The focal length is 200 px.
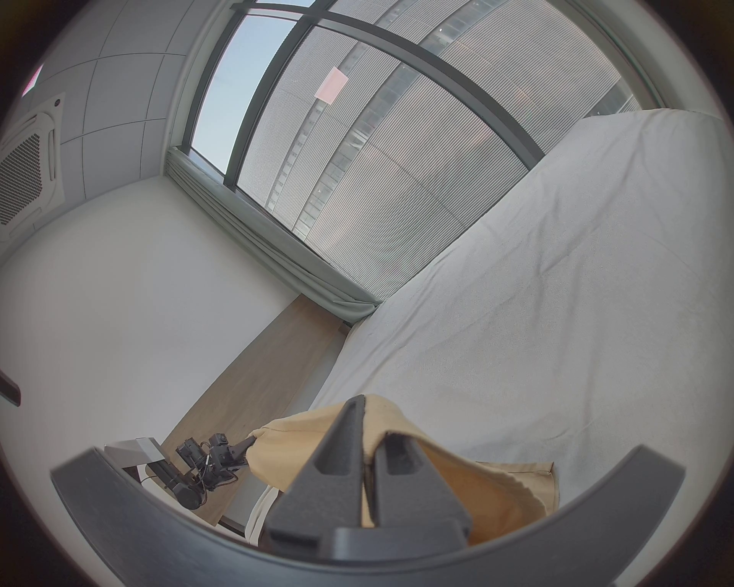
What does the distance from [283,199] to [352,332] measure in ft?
3.53

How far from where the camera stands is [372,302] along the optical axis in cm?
139.9

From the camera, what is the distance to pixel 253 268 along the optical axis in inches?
55.58

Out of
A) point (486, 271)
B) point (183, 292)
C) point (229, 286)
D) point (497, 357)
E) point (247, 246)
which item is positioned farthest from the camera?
point (247, 246)

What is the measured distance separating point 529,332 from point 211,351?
131.9cm

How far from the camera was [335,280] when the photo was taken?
135.9 cm

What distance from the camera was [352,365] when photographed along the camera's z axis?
0.92m

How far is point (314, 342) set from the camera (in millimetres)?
1292

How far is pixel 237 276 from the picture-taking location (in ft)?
4.20

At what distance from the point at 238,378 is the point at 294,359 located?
345mm

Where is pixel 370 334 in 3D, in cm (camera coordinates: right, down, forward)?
(2.7, 21.5, 105.6)

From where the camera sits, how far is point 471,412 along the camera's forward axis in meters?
0.28

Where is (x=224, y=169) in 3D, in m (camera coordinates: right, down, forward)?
(-1.257, -1.114, 1.346)

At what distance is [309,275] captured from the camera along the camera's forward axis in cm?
135.3

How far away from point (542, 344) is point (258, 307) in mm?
1428

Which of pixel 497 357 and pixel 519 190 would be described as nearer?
pixel 497 357

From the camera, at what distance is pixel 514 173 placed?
0.82 m

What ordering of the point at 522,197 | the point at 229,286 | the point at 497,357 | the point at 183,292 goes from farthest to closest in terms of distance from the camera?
the point at 229,286
the point at 183,292
the point at 522,197
the point at 497,357

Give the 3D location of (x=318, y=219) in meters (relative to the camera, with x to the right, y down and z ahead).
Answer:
(-0.324, -0.509, 1.289)

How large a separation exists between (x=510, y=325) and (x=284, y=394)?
108.8cm

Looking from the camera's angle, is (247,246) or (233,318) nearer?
(233,318)

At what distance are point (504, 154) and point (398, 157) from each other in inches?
23.40

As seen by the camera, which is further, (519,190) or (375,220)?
(375,220)
